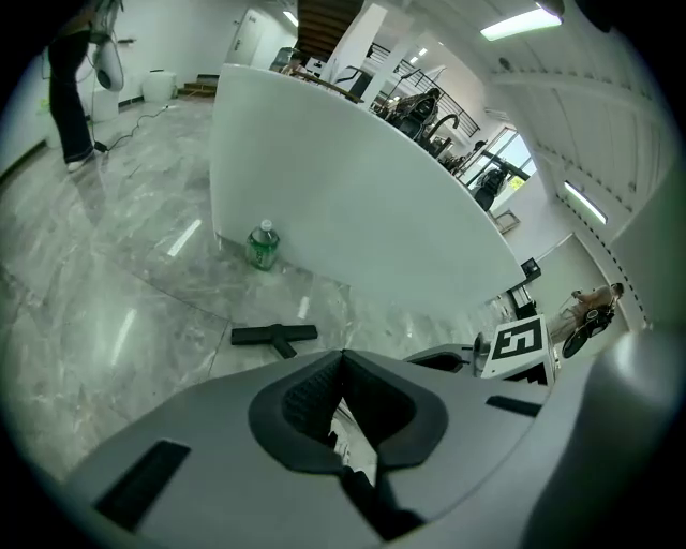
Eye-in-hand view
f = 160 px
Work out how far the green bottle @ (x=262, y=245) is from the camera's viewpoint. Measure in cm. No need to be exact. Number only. 47
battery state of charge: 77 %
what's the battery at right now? 77 %
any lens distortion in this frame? yes, strong fisheye with dark corners
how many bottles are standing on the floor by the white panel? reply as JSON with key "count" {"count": 1}
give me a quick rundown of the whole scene Wide fisheye view of a bright indoor space with a glossy marble-look floor and a big white panel across the middle. A bottle and a black T-shaped piece are near the panel, with the grey and black gripper hardware filling the bottom. People are visible at the left and right edges, and there are ceiling lights and a window at upper right.
